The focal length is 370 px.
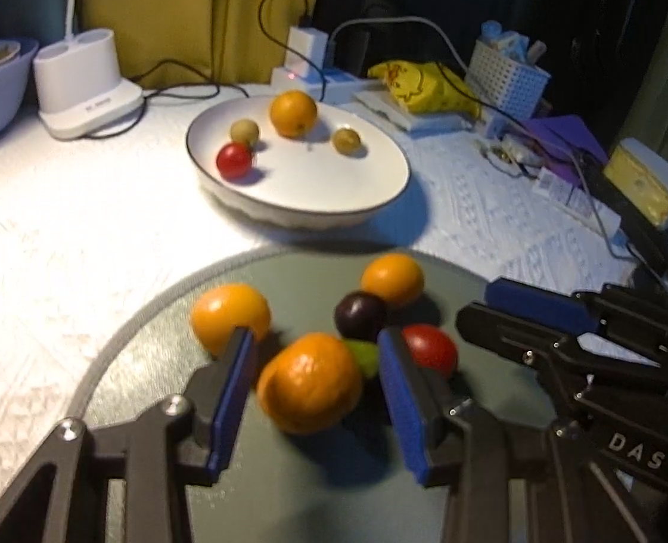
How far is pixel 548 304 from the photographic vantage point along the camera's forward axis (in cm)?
15.4

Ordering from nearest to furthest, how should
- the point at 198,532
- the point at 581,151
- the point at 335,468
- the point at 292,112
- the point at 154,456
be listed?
1. the point at 154,456
2. the point at 198,532
3. the point at 335,468
4. the point at 292,112
5. the point at 581,151

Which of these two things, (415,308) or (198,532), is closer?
(198,532)

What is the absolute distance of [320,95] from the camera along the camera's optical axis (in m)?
0.385

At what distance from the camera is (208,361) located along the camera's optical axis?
0.541 feet

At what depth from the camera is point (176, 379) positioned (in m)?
0.154

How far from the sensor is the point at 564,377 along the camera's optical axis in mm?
100

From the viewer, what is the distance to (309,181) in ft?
0.915

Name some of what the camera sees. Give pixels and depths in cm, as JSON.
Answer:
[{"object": "dark plum", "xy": [360, 314], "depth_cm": 17.7}, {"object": "small green fruit", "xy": [366, 359], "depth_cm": 15.6}, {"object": "red tomato", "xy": [432, 348], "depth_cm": 16.9}, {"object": "round grey mat", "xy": [294, 280], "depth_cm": 21.3}]

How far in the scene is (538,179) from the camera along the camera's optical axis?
15.31 inches

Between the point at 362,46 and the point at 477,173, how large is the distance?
8.31 inches

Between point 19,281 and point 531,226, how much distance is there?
0.423 meters

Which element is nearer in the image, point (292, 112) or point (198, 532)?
point (198, 532)

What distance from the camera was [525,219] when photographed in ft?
1.093

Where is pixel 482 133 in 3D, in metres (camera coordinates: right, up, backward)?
(0.210, 0.188, -0.453)

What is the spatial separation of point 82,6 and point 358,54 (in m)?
0.339

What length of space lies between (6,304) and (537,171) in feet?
1.769

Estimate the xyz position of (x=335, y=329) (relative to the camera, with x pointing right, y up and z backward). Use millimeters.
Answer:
(1, -31, -197)
